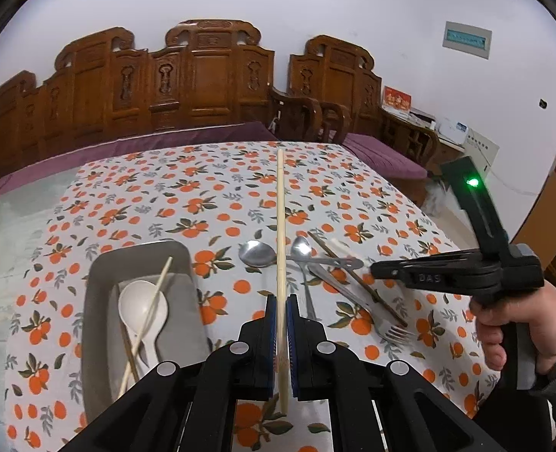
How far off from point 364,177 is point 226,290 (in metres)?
0.485

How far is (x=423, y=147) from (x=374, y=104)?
498 mm

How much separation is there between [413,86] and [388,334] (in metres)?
1.967

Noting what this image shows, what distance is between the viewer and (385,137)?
1418 mm

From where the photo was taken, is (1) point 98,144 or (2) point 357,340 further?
(1) point 98,144

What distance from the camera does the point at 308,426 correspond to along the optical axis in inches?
6.14

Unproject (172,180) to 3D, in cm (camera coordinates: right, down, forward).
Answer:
(-22.1, -9.9, 45.5)

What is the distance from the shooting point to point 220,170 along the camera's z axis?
506 mm

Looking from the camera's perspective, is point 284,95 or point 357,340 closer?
point 357,340

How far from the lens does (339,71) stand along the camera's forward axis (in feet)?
4.064

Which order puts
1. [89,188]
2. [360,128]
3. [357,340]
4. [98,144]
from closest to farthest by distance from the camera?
[357,340] → [89,188] → [98,144] → [360,128]

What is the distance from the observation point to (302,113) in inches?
34.62

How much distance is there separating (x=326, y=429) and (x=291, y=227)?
294 mm

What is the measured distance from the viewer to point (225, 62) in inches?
40.47

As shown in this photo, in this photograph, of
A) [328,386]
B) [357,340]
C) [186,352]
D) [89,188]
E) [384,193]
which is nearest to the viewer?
[328,386]

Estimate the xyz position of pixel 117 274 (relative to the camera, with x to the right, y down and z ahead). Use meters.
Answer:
(-0.196, 0.056, 0.234)

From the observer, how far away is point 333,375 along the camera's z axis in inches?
2.52

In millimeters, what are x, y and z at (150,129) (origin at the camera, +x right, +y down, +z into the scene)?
(-667, -518, 1035)

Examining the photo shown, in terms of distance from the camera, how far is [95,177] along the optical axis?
17.39 inches

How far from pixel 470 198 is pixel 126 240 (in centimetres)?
40.8

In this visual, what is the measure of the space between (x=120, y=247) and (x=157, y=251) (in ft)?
0.349

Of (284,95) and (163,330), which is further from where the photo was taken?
(284,95)

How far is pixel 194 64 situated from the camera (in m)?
0.976
